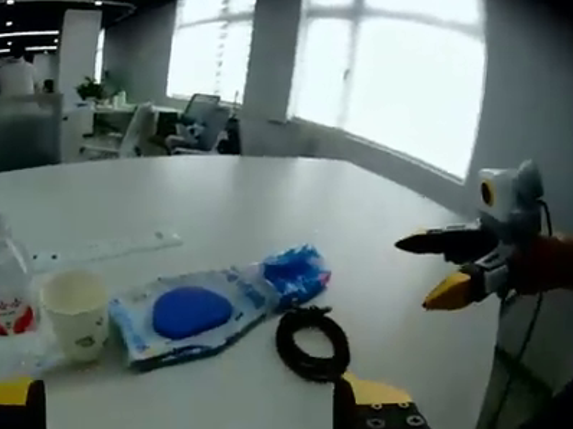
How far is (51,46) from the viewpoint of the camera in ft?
11.899

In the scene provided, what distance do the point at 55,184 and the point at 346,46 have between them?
8.149 feet

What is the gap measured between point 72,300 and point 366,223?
0.637 m

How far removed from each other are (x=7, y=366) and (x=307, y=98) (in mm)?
2856

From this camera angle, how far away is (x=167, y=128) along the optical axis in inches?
109.27

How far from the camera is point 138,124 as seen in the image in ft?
6.350

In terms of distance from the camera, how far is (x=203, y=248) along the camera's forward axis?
18.87 inches

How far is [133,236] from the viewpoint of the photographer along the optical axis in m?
0.462

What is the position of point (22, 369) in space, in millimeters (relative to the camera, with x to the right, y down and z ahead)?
(-255, 159, 190)

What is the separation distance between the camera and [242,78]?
3163mm

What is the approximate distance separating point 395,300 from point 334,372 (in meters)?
0.203

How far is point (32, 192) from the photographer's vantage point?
523 millimetres

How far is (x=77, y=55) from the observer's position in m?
3.675

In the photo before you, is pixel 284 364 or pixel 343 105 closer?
pixel 284 364

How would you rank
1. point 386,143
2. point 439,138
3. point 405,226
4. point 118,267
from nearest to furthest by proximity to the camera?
point 118,267 < point 405,226 < point 439,138 < point 386,143

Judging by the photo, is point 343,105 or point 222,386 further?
point 343,105

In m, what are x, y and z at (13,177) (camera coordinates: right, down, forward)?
(-0.723, -0.118, 0.577)

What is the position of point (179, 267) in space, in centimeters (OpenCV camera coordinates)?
(-15.6, 7.7, 42.1)

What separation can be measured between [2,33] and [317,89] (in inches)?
209.15

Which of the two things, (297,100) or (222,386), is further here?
(297,100)

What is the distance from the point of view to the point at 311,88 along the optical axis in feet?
8.700

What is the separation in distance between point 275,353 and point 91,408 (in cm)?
20.5

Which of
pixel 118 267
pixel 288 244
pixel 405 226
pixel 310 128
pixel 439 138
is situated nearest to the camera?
pixel 118 267
